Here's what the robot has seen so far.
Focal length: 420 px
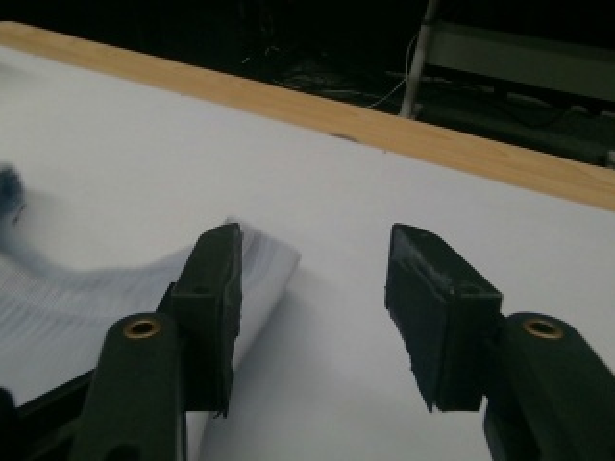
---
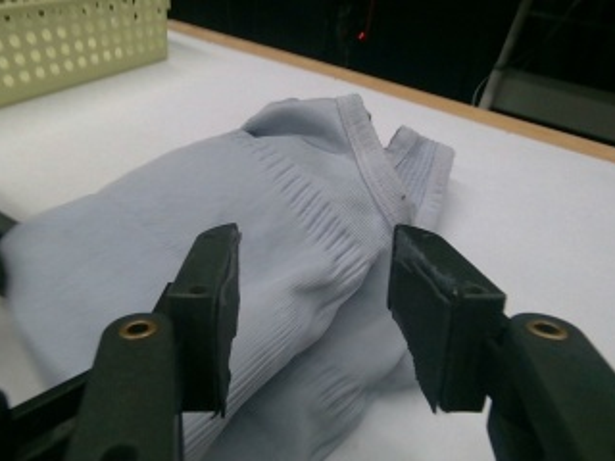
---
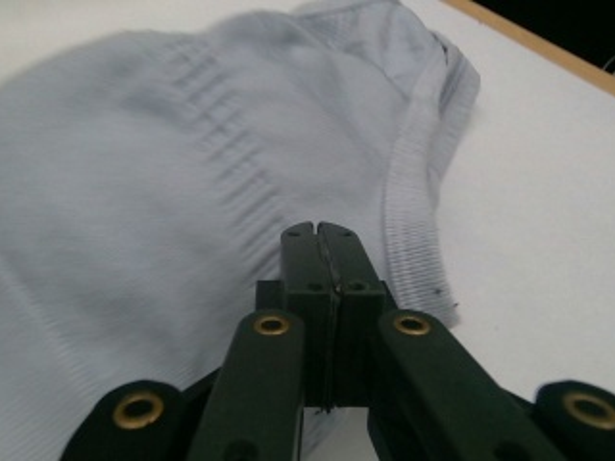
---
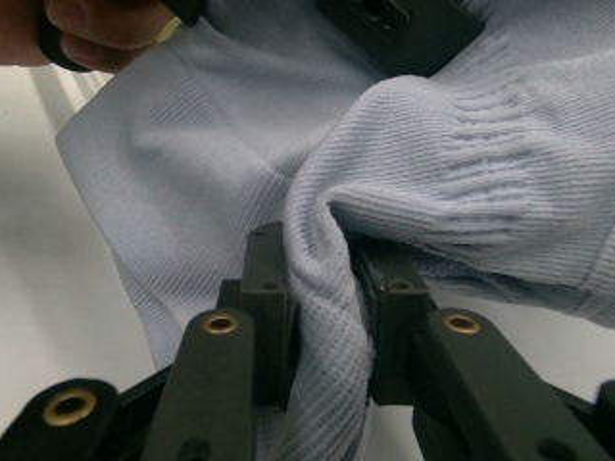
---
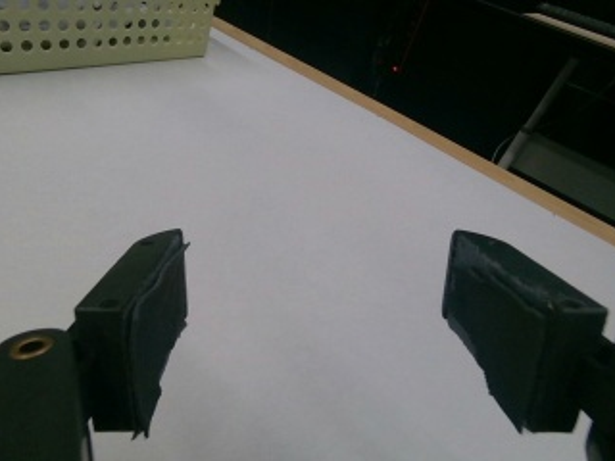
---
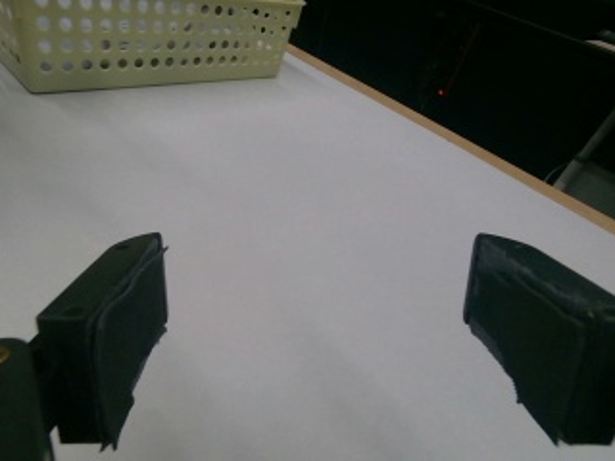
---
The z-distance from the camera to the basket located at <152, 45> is 349 mm.
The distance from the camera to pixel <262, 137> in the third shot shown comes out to 103 mm.
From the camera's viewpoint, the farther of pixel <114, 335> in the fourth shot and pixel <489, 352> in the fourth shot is pixel <114, 335> in the fourth shot.
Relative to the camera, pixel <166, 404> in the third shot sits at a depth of 54 mm.
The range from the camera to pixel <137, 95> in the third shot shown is 98 mm.
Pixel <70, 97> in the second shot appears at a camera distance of 392 mm.
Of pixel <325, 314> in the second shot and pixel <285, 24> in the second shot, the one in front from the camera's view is pixel <325, 314> in the second shot.
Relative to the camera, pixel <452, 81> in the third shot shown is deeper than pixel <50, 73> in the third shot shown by 132 mm.
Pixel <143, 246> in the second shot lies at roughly 185 mm from the camera.
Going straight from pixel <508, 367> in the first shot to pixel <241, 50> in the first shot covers 1758 mm.
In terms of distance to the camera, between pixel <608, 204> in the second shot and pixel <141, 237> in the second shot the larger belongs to pixel <608, 204> in the second shot.
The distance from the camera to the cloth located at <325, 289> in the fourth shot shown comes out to 77 mm.
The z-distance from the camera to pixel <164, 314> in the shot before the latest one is 82 mm.
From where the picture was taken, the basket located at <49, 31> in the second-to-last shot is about 323 mm away.
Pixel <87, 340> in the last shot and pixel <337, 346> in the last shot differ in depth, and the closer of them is pixel <87, 340> in the last shot.
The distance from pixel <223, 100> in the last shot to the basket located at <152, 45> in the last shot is 77 mm.
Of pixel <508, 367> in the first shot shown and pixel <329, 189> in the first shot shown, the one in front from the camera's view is pixel <508, 367> in the first shot shown.
